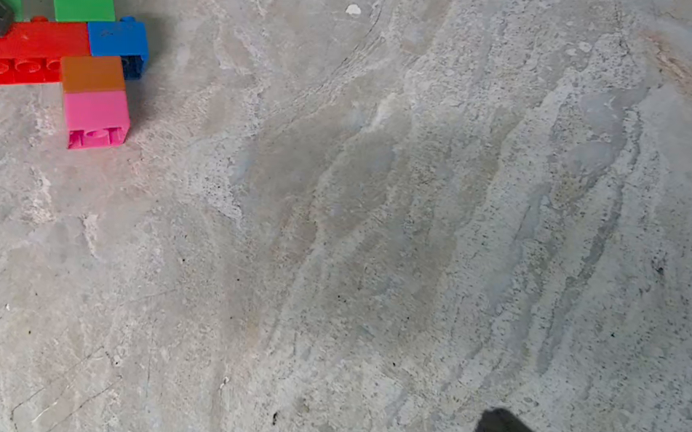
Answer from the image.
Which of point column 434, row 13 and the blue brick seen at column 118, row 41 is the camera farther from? point column 434, row 13
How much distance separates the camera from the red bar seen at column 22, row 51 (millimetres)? about 211 millimetres
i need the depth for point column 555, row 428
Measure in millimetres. about 248 millimetres
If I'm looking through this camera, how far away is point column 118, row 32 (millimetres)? about 236 millimetres
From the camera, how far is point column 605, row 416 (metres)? about 0.252 metres
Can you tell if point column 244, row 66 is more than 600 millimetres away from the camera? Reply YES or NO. NO
